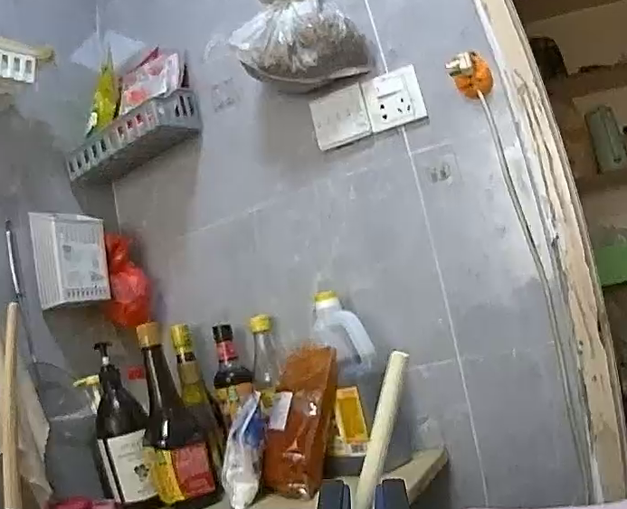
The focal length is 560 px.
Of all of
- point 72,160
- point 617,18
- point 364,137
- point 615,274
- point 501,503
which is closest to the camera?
point 501,503

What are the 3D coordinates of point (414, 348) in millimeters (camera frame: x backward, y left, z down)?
(-767, -142, 131)

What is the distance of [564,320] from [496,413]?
6.26 inches

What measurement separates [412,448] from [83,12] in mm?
1123

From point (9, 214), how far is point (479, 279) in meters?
0.747

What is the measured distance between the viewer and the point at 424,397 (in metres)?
0.756

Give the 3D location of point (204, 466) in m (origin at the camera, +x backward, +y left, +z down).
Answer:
(-0.713, 0.153, 0.286)

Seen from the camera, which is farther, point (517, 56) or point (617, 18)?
point (617, 18)

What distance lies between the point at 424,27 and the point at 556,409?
579 mm

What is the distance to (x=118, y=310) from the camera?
3.020 ft

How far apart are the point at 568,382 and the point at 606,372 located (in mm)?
55

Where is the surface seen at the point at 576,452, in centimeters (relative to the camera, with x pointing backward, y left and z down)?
(-65.5, -35.5, 25.8)

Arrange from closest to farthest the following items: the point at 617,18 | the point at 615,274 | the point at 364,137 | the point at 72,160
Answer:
the point at 364,137 → the point at 72,160 → the point at 615,274 → the point at 617,18

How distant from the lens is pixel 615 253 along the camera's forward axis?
165.8 centimetres

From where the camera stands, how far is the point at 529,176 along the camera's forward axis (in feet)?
2.308

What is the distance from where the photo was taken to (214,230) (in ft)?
3.070

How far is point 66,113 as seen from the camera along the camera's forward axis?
3.285ft

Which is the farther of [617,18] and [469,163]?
[617,18]

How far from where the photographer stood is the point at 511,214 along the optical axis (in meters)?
0.713

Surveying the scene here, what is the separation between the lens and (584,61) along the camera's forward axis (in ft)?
6.124

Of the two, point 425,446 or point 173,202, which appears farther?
point 173,202

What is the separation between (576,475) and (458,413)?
0.627 ft

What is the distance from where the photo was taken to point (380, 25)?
0.807 m
